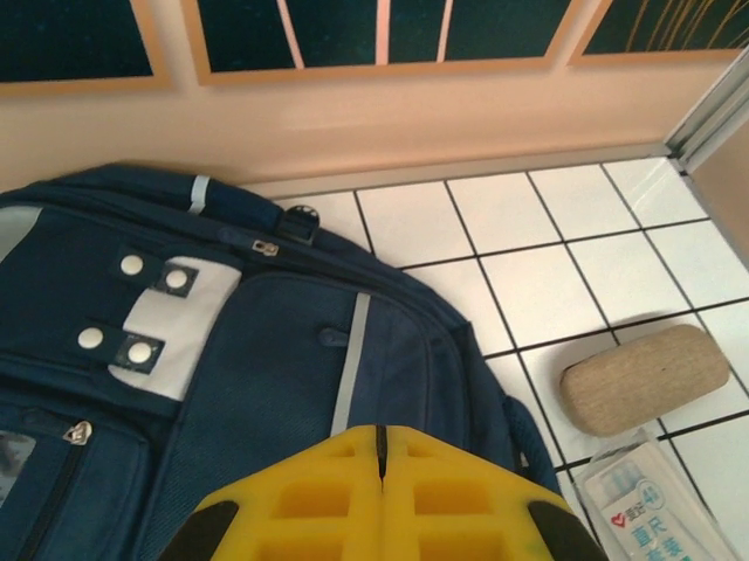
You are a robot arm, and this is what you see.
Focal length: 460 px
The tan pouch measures 6 centimetres across.
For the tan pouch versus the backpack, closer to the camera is the backpack.
